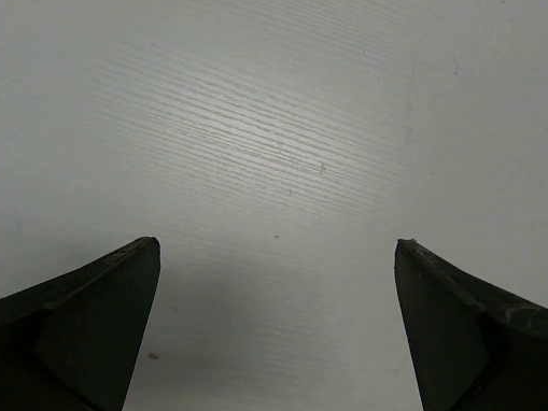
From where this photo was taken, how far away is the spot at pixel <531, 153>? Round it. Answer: approx. 30 cm
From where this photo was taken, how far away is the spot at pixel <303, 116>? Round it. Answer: approx. 27 cm
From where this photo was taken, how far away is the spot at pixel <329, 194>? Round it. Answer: approx. 27 cm
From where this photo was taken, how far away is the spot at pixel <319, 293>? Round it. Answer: approx. 27 cm
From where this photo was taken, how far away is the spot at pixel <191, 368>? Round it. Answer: approx. 26 cm
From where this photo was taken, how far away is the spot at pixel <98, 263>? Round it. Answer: approx. 12 cm
